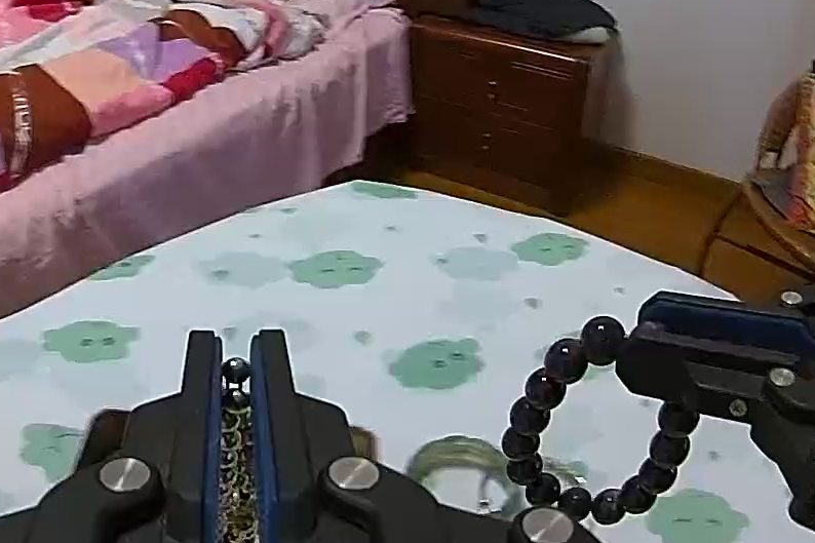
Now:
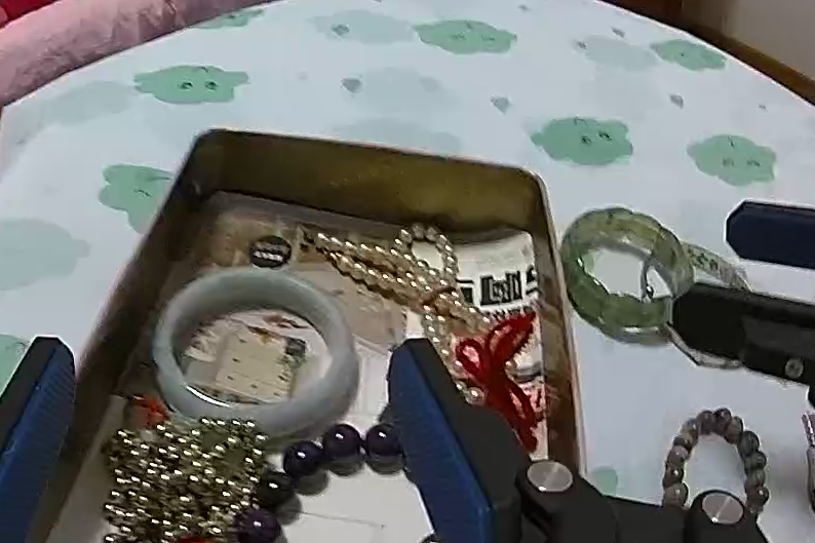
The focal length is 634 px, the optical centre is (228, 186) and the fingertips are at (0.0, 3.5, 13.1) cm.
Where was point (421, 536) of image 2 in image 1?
out of view
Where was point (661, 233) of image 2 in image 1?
[493, 454]
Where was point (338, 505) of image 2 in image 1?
out of view
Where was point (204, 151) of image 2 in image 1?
[101, 425]
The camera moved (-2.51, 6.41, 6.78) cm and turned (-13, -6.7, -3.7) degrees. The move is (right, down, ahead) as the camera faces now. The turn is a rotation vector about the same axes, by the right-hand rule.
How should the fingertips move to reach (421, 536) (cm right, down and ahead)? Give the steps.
In image 1: out of view, so can't triangulate
Estimated depth: about 16.9 cm
Right of the camera: about 6.0 cm
Down from the camera: about 10.9 cm
From the fingertips = (right, down, depth) - fingertips = (6.0, 10.9, 16.9) - (0.0, 3.5, 13.1) = (6.0, 7.4, 3.8) cm
Between the fingers? no
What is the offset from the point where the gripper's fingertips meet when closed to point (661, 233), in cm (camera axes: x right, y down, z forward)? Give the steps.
In image 1: (493, 454)
Lens distortion: too large to triangulate
Estimated depth: about 23.8 cm
Right of the camera: about 19.6 cm
Down from the camera: about 2.1 cm
From the fingertips = (right, down, depth) - fingertips = (19.6, 2.1, 23.8) - (0.0, 3.5, 13.1) = (19.6, -1.4, 10.7) cm
Between the fingers? no
